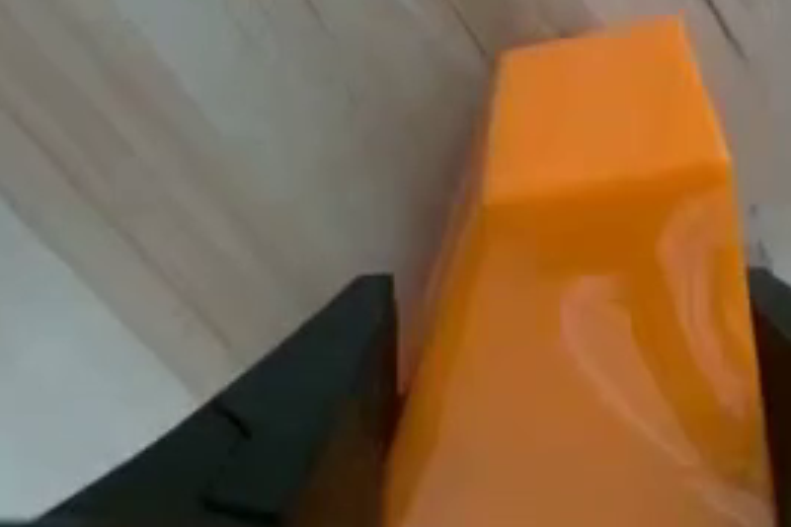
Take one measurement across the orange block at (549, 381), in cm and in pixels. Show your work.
True span ≈ 3.1 cm
Endpoints: (408, 399), (755, 355)
Span in the image = √((755 - 408)² + (399 - 355)²) = 350 px
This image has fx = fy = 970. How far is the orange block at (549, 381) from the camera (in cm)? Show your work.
Depth = focal length × true span / span in the image = 970 × 3.1 / 350 = 8.6 cm
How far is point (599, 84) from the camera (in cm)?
9.3
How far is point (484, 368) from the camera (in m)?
0.086
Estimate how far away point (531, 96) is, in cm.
9.4
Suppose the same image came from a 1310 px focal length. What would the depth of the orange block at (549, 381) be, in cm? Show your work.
Depth = focal length × true span / span in the image = 1310 × 3.1 / 350 = 11.6 cm
